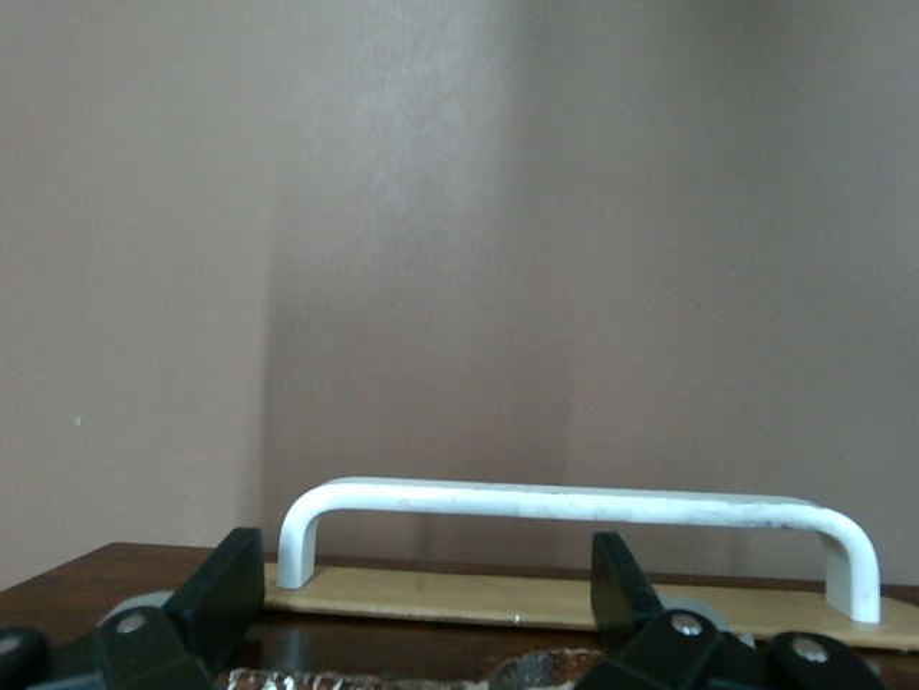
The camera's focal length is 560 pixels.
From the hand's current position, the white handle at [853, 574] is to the right.
